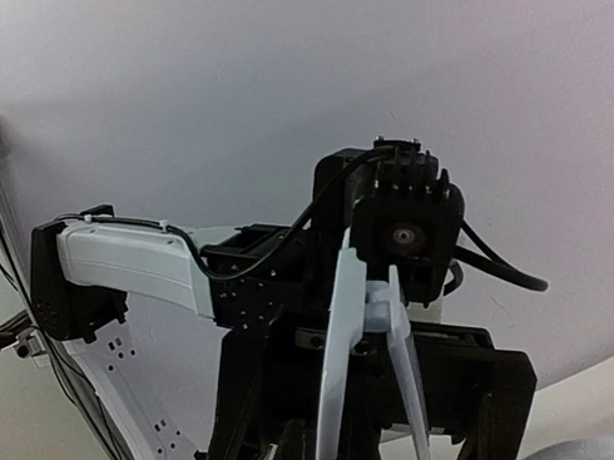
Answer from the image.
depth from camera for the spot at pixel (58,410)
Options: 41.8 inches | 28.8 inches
41.8 inches
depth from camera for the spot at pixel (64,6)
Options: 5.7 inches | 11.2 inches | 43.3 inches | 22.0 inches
22.0 inches
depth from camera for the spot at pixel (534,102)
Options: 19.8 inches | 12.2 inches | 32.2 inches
19.8 inches
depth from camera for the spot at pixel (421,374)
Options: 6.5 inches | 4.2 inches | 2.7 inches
6.5 inches
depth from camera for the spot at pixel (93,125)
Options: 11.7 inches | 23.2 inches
23.2 inches
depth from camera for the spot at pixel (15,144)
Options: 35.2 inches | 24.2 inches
24.2 inches
